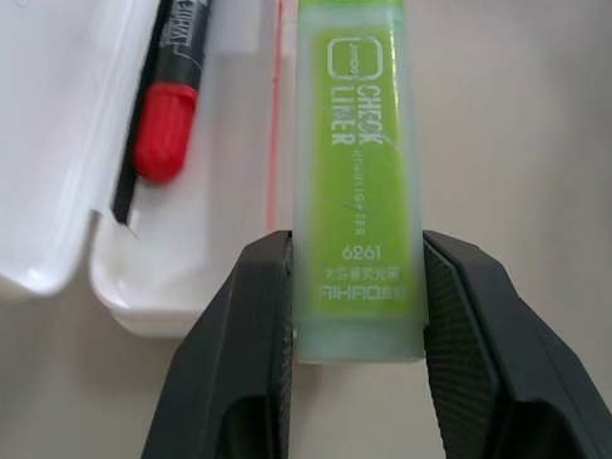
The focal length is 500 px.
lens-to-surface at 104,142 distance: 15 cm
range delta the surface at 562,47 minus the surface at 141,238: 7 cm
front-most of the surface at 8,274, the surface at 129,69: The surface at 8,274
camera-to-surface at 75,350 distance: 16 cm
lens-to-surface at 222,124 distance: 18 cm
